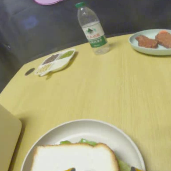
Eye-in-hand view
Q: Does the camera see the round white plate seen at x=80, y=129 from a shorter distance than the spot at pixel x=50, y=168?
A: No
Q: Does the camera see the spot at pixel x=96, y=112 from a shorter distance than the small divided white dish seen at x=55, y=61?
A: Yes
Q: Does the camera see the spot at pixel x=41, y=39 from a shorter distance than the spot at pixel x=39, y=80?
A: No
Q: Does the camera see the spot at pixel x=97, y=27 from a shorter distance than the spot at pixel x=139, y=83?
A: No
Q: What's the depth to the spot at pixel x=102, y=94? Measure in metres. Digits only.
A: 0.327
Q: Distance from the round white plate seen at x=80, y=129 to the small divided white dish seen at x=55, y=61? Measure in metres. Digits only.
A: 0.414
